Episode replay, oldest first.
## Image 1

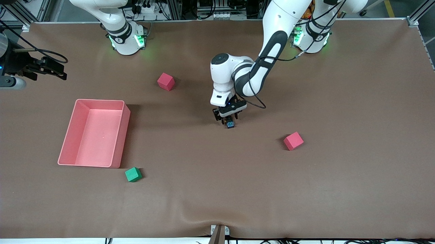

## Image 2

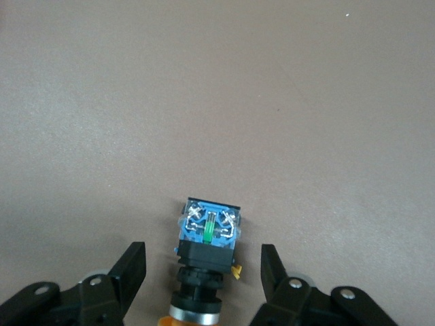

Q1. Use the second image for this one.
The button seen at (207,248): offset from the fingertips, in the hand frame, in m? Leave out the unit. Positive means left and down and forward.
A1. -0.004, -0.019, -0.018

